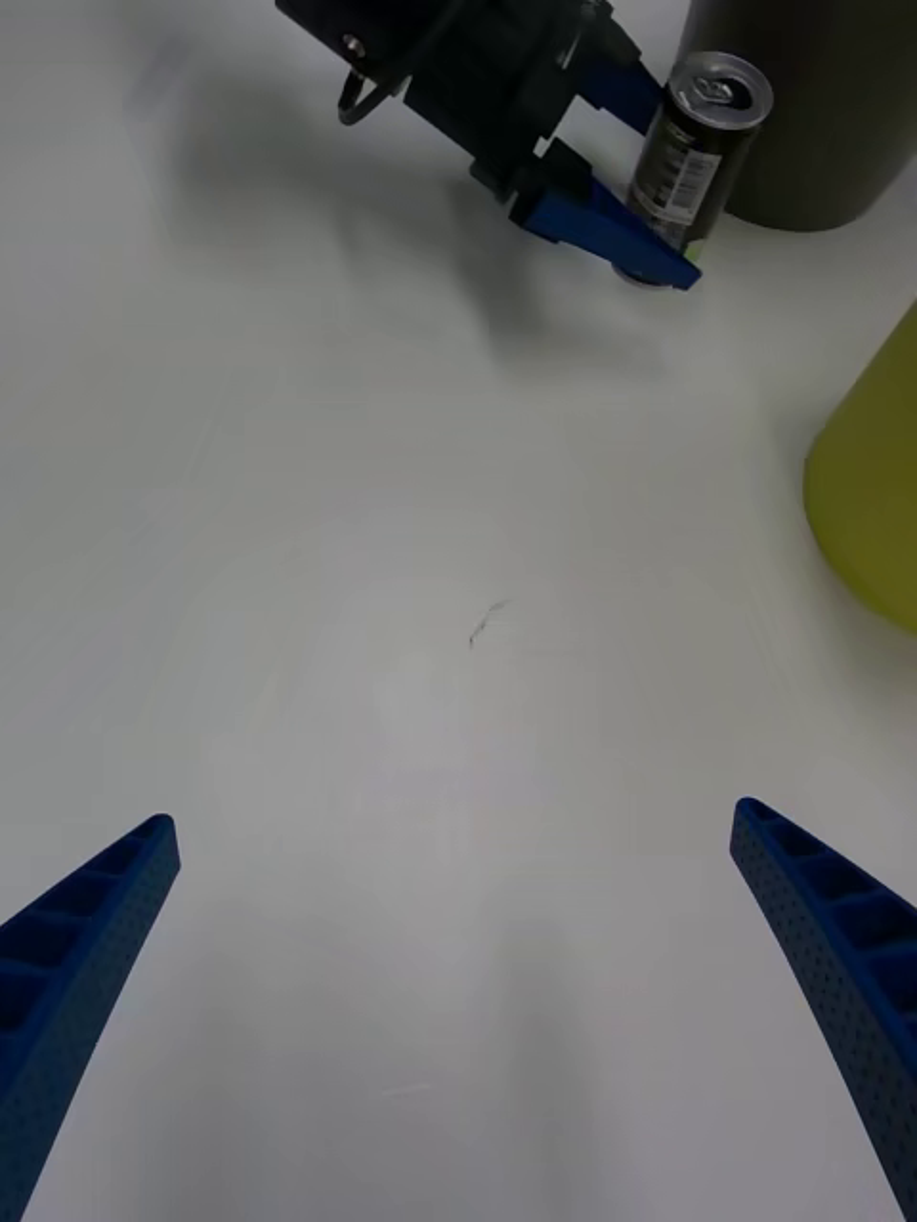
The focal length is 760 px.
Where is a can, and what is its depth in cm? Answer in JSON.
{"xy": [700, 134], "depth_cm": 34.2}
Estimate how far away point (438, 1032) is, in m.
0.275
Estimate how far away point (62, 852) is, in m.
0.279
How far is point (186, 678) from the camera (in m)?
0.310
